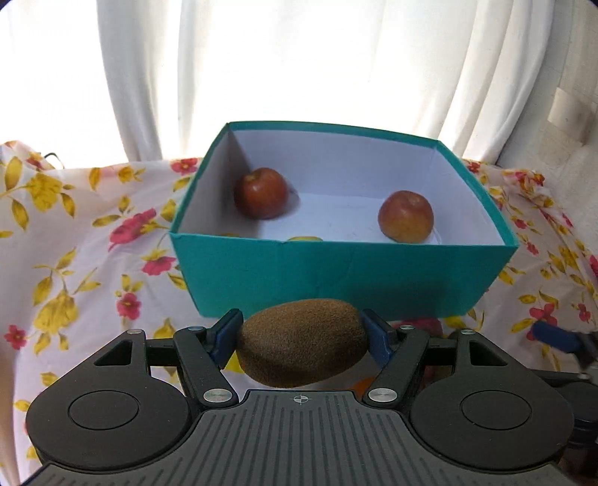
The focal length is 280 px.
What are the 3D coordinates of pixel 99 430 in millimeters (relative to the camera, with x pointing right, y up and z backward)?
(-45, -41, -40)

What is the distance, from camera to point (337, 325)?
12.0 cm

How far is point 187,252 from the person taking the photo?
0.185 meters

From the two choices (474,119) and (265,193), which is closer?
(265,193)

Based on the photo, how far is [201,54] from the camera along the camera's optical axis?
0.306m

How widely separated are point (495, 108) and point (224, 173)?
1.951 ft

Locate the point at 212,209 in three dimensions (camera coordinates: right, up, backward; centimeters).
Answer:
(-9.2, 3.9, -28.5)

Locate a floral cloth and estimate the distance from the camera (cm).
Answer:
(75, 262), 27.9 cm

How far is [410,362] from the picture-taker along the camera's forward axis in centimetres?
7.5

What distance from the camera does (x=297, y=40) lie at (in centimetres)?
32.8

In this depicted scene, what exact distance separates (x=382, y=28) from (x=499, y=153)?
18.06 inches

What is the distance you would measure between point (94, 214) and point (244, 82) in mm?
298

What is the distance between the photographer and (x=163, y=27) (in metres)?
0.258

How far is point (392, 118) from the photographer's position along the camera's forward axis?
459 millimetres

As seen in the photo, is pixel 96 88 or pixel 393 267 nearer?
pixel 393 267

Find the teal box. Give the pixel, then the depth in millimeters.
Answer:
(336, 273), 201 millimeters

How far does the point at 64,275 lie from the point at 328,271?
32.8 cm

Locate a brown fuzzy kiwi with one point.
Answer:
[303,342]

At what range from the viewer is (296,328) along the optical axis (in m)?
0.118

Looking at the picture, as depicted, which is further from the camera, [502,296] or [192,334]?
[502,296]
